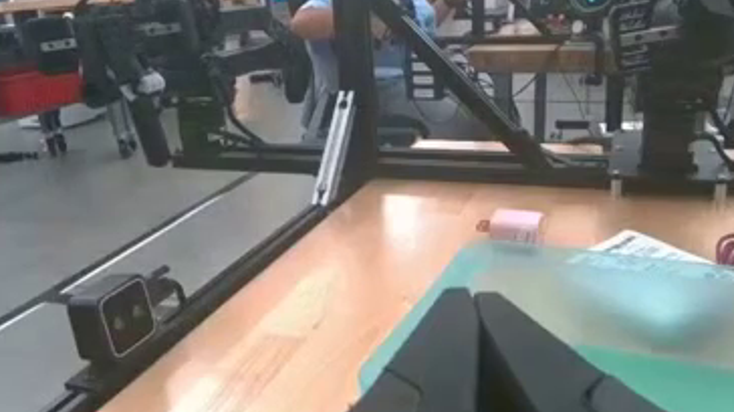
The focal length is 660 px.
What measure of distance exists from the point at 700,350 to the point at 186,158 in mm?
707

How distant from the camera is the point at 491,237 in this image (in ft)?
2.06

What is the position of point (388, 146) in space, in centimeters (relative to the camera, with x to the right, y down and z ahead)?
(3.0, -7.7, 86.5)

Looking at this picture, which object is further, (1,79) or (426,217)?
(1,79)

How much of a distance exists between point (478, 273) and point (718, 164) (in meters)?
0.42

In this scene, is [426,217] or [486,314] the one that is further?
[426,217]

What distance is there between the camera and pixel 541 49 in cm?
200.6

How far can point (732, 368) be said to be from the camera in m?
0.39

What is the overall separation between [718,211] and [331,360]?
445 mm

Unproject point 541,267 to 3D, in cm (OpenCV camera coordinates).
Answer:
(11.8, 4.2, 43.4)

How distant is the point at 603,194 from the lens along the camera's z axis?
2.349 ft

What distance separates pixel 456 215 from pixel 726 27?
12.23 inches

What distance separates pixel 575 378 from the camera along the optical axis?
0.07 metres

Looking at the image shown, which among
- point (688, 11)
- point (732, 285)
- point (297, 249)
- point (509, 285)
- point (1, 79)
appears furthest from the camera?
point (1, 79)

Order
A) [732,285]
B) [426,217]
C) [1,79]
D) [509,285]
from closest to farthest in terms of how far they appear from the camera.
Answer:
[732,285] → [509,285] → [426,217] → [1,79]

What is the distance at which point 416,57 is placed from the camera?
843mm

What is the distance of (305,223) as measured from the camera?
68.5cm

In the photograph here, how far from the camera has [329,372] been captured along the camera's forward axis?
435 millimetres

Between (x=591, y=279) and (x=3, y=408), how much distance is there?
167.5 cm

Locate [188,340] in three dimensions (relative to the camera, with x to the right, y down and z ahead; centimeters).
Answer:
(-12.9, 9.9, 49.0)

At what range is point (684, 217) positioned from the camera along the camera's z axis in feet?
2.10

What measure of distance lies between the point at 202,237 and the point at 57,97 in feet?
5.05

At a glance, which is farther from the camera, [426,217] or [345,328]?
[426,217]
